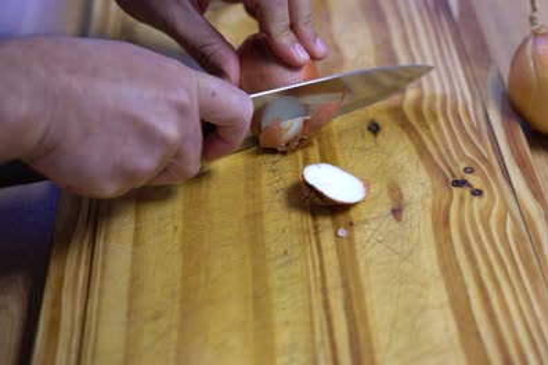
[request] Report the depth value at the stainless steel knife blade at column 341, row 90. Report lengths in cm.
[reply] Maybe 58.0 centimetres.
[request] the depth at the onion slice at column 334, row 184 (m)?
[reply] Approximately 0.548 metres.
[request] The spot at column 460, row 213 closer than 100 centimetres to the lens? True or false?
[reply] true
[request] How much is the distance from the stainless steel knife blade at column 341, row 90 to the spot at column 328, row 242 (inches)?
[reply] Around 4.3 inches.
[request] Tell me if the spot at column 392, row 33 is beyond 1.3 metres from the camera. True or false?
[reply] false
